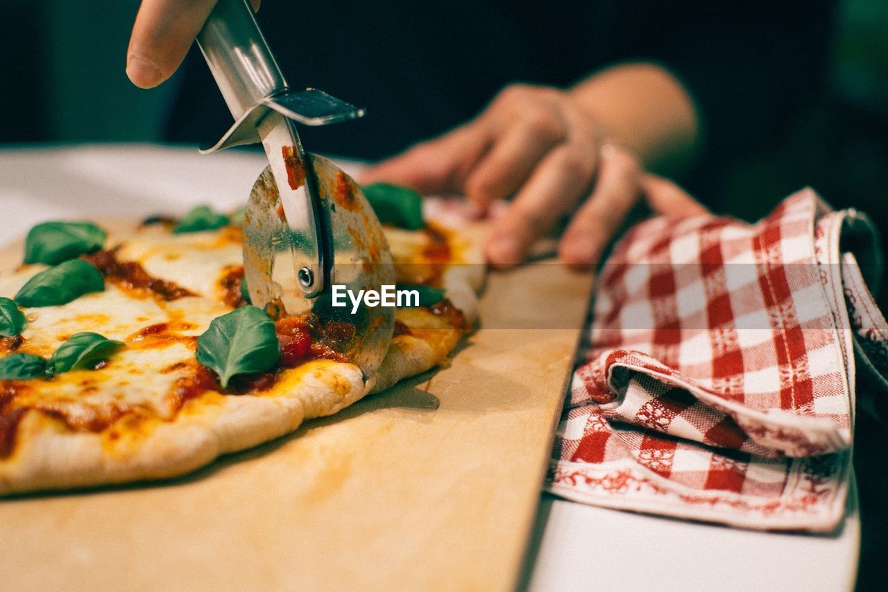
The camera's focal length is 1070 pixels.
Using depth, how far is the stainless steel blade @ column 345, row 259 from the surface at column 511, row 248? -> 138 mm
Say whether the basil leaf @ column 60, row 284 is located less than 700 mm from the camera that shot this. -> Yes
In this picture, how far from the camera is the stainless steel blade @ column 345, row 259? -> 323 mm
How far is the surface at column 222, row 476 away from the basil leaf @ column 60, row 284? -> 96 mm
Depth-wise, the surface at column 138, row 395 or the surface at column 511, row 248: which comes first? -> The surface at column 138, row 395
How far does the camera sit from the surface at column 222, row 476? -> 295 mm
Checking: how far is the surface at column 514, row 500 from my camera right now? -> 287 mm
